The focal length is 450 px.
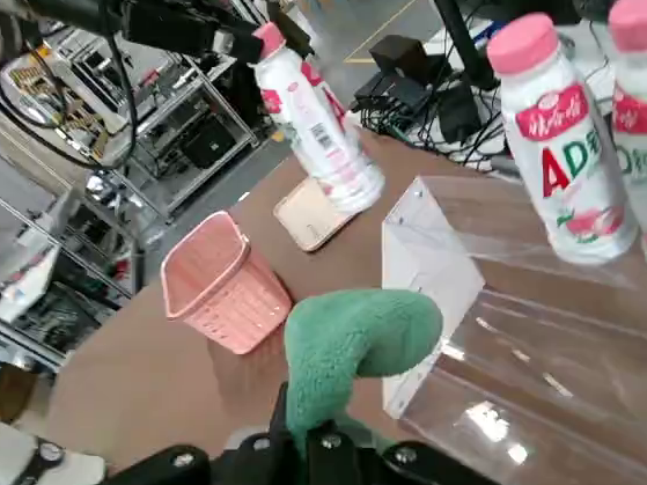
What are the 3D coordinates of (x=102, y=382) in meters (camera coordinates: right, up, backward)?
(-0.576, -0.366, -1.177)

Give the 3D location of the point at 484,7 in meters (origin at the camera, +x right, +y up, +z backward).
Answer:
(0.371, 0.542, -1.017)

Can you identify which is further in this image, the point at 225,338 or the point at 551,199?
the point at 225,338

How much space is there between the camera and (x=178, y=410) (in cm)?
89.6

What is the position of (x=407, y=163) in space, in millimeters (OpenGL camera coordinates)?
(191, 178, -1009)

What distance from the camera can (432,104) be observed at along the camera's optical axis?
109.1 cm

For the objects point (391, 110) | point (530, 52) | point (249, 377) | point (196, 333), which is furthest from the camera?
point (391, 110)

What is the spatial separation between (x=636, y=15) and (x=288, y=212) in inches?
39.29

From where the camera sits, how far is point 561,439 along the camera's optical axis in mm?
458

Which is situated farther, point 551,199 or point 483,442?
point 483,442

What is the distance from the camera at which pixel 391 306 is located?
150 millimetres

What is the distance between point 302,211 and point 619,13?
943 millimetres

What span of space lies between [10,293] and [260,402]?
2473 millimetres

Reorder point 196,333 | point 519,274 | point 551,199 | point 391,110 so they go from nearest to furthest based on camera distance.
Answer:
point 551,199, point 519,274, point 196,333, point 391,110

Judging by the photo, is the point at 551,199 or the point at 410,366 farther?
the point at 551,199

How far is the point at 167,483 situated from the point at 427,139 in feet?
3.308

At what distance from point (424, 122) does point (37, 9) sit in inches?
33.62

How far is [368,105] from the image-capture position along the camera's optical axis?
1271 mm

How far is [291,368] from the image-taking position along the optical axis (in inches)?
5.23

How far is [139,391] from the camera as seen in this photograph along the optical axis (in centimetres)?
103.7

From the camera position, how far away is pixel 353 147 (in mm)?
530

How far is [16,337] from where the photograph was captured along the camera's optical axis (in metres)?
1.364
